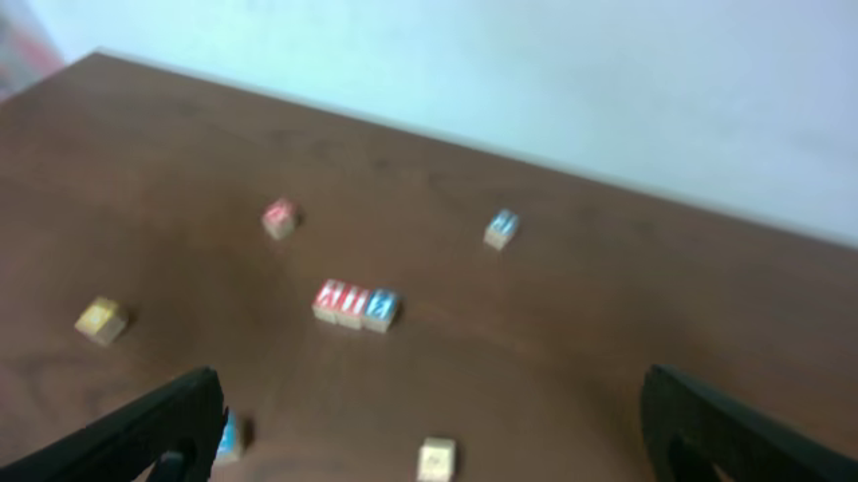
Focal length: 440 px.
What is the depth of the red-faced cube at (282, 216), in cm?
61.1
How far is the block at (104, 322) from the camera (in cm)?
49.5
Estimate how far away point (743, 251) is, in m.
0.625
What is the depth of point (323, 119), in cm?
79.4
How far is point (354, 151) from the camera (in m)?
0.742
